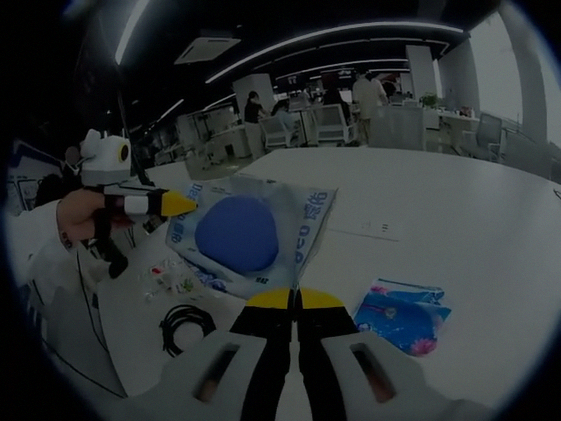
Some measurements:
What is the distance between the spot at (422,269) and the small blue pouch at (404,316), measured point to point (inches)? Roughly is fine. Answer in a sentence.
The small blue pouch at (404,316) lies at a distance from the spot at (422,269) of about 4 inches.
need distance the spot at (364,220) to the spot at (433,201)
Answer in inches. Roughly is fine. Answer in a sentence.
The Euclidean distance from the spot at (364,220) to the spot at (433,201) measures 8 inches.
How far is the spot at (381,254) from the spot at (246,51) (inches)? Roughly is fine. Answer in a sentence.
The direct distance between the spot at (381,254) and the spot at (246,51) works out to 196 inches.
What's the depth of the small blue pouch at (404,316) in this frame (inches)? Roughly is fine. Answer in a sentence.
Seen from the camera, the small blue pouch at (404,316) lies at a depth of 7 inches.
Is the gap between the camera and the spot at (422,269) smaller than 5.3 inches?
No.
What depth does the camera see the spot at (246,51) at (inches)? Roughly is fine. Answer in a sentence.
The camera is separated from the spot at (246,51) by 128 inches.
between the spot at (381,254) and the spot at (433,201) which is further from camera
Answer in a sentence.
Of the spot at (381,254) and the spot at (433,201), the one farther from the camera is the spot at (433,201).
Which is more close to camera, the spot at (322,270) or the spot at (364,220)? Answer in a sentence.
Of the two, the spot at (322,270) and the spot at (364,220), the one nearest the camera is the spot at (322,270).
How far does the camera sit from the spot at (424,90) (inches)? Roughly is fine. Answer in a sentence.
The spot at (424,90) lies at roughly 135 inches from the camera.
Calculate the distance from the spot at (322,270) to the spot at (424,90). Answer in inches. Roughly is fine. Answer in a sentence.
The spot at (322,270) and the spot at (424,90) sit about 231 inches from each other.
